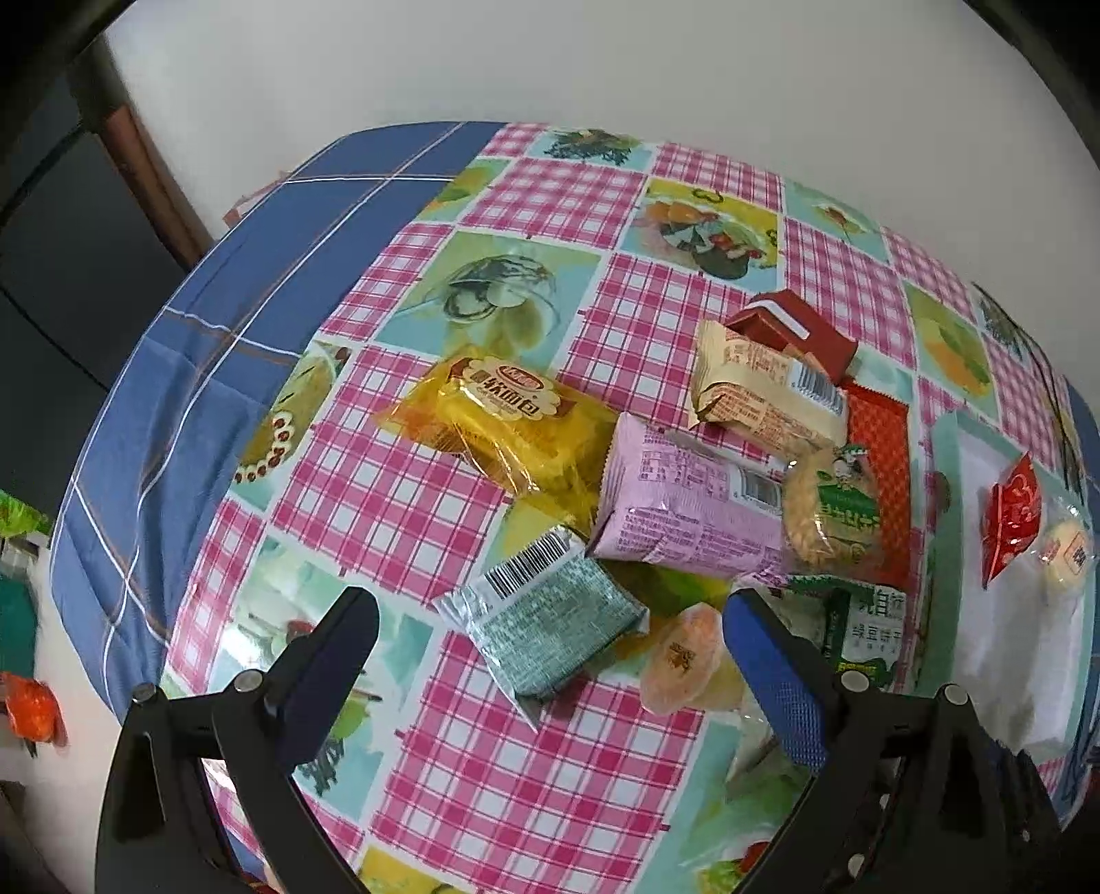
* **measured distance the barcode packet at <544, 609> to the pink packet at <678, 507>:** 6 cm
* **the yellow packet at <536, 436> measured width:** 5 cm
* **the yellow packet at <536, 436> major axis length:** 8 cm
